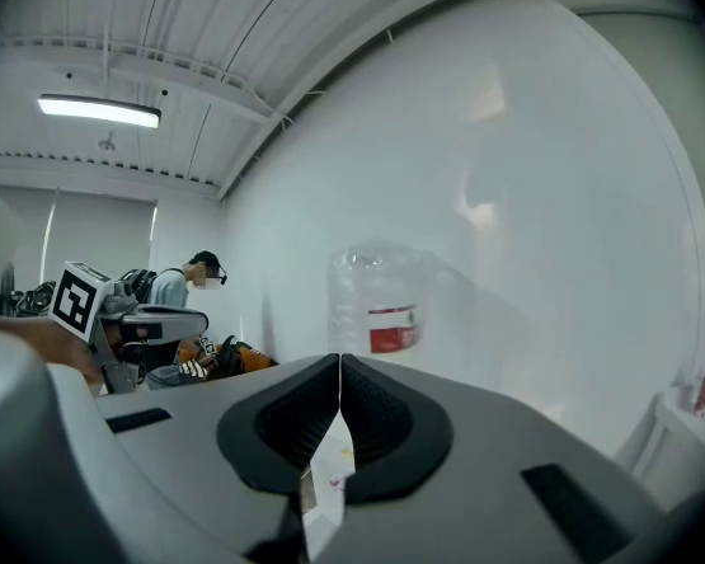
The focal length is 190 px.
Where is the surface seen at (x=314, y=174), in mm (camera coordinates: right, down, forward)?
(-214, -609, 978)

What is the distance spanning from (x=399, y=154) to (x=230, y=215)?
2249 mm

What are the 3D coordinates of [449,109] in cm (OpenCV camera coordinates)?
(35.2, -60.1, 49.0)

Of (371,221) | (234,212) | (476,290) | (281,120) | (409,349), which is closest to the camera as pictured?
(409,349)

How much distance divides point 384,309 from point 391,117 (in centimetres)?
80.2

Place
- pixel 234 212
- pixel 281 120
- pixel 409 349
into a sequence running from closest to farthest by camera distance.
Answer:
pixel 409 349, pixel 281 120, pixel 234 212

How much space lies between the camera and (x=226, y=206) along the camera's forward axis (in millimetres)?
2212

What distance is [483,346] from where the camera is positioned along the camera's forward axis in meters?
0.477

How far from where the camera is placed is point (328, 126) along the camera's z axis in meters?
0.908

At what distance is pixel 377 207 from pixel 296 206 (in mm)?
601

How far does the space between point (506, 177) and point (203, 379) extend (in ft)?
6.983

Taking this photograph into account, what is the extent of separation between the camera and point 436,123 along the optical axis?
0.529 m

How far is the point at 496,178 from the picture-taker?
1.424 ft

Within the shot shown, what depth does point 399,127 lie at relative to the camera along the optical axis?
0.626m

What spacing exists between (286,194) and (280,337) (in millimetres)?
951

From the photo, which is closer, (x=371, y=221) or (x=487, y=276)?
(x=487, y=276)

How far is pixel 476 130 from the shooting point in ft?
1.460

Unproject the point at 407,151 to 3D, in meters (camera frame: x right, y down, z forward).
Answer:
(0.210, -0.485, 0.616)

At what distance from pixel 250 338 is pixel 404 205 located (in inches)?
62.31

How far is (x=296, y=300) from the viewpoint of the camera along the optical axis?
1.072 metres

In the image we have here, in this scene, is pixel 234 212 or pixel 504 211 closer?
pixel 504 211

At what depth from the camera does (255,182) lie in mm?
1555

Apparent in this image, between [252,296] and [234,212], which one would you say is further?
[234,212]
